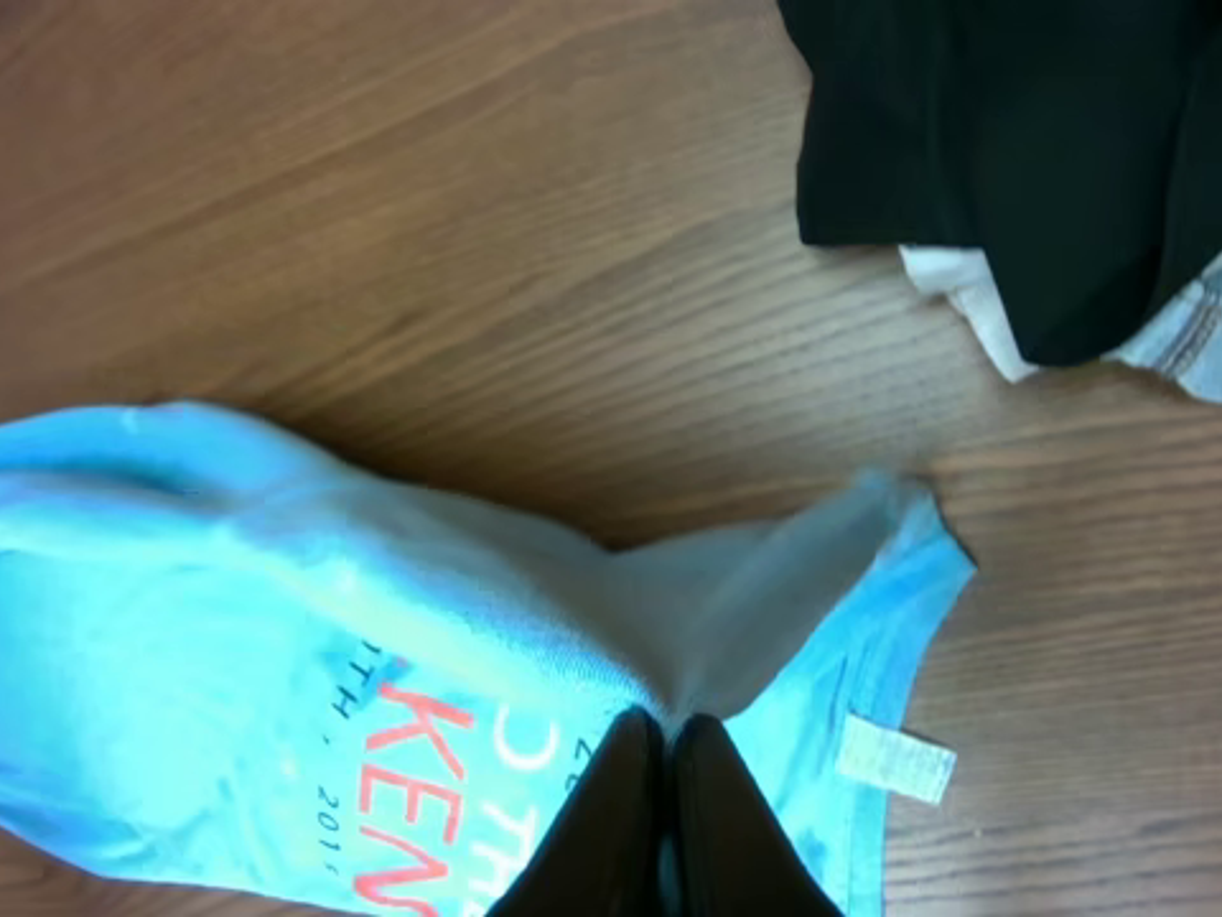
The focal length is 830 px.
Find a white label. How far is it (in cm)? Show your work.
Position in the image: (894, 762)
Endpoints: (841, 743), (947, 779)
Size in pixels = sqrt((947 - 841)^2 + (779 - 743)^2) = 112 px
Physical size: about 4.7 cm
Depth = focal length * physical size / size in pixels = 830 * 4.7 / 112 = 34.8 cm
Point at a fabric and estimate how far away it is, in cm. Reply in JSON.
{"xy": [260, 671], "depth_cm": 44.4}
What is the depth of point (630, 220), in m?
0.381
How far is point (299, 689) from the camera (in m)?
0.436
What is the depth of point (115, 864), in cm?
49.9
